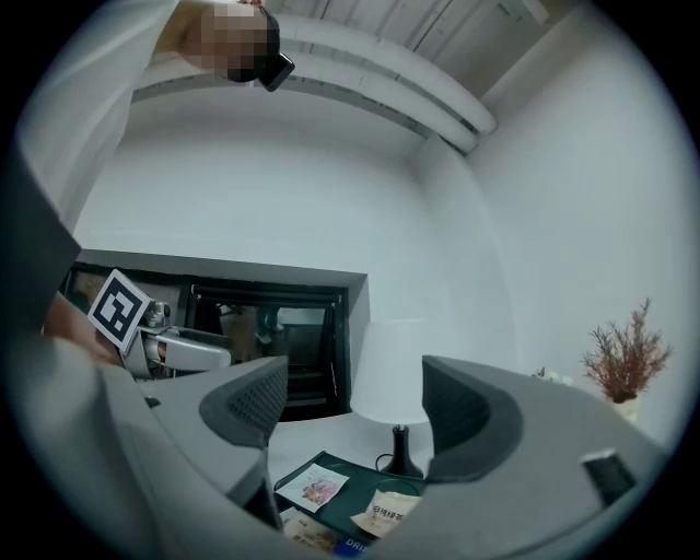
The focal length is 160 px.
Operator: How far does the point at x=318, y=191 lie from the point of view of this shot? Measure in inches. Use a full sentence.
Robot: Looking through the camera, the point at x=318, y=191 is about 32.8 inches away.
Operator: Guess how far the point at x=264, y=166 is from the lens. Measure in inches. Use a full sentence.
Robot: The point at x=264, y=166 has a depth from the camera of 29.9 inches.
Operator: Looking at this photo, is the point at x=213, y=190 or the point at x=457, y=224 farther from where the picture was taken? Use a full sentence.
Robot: Seen from the camera, of the point at x=213, y=190 and the point at x=457, y=224 the further one is the point at x=457, y=224.
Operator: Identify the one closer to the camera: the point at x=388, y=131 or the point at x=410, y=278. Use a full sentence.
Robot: The nearer to the camera, of the point at x=388, y=131 and the point at x=410, y=278, is the point at x=410, y=278.
